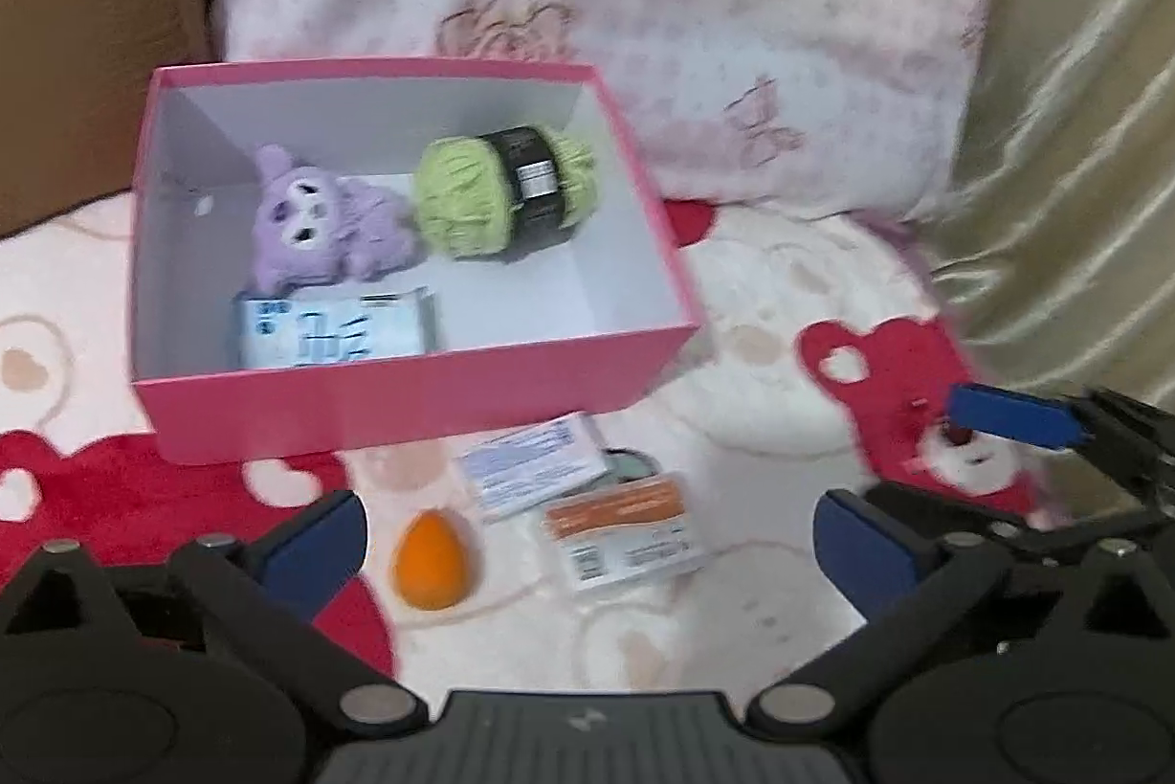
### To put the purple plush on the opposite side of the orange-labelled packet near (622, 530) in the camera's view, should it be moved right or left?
right

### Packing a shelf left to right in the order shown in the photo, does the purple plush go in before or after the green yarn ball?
before

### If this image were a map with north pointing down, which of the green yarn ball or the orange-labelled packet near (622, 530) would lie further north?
the orange-labelled packet

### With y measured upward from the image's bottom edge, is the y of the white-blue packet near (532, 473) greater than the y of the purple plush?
no

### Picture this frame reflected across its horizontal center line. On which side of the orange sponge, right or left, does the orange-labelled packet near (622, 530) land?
right

